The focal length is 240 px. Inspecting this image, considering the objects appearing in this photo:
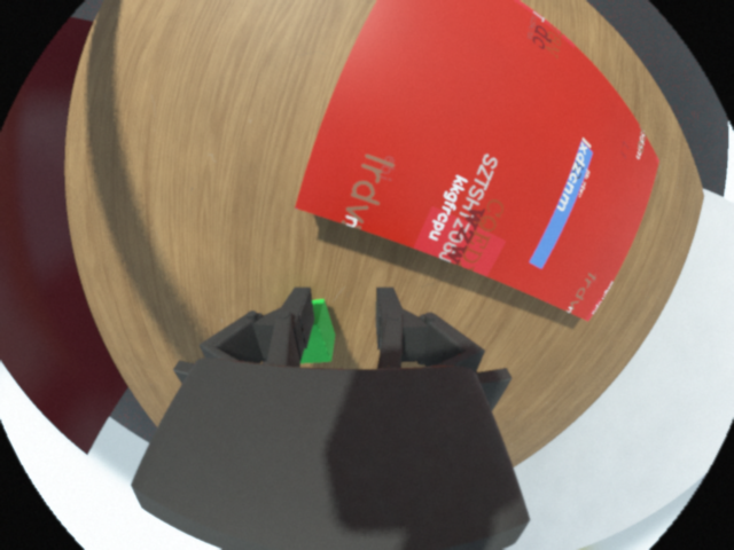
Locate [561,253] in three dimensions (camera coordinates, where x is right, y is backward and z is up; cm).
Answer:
(12.2, -12.0, 1.3)

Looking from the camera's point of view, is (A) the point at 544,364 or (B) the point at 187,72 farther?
(A) the point at 544,364

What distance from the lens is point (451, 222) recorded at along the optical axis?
4.44 inches

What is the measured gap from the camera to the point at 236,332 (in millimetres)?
87

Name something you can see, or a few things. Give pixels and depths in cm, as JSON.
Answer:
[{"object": "block", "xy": [320, 336], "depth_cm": 13.5}, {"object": "book", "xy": [484, 148], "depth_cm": 9.5}]

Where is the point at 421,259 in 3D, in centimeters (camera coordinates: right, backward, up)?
(3.2, -14.3, 0.9)

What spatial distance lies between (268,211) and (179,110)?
3.71 inches

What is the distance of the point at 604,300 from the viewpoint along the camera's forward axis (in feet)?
0.535

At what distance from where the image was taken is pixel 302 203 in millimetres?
108

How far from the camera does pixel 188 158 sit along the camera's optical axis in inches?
4.31

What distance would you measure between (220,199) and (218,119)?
0.160 feet

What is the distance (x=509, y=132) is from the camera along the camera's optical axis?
0.297 ft

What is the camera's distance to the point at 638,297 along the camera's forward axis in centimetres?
16.5

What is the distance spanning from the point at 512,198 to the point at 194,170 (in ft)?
0.594

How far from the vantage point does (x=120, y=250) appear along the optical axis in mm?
134

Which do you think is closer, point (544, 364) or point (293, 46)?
point (293, 46)

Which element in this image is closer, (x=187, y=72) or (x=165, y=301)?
(x=187, y=72)

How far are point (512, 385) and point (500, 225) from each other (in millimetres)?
191
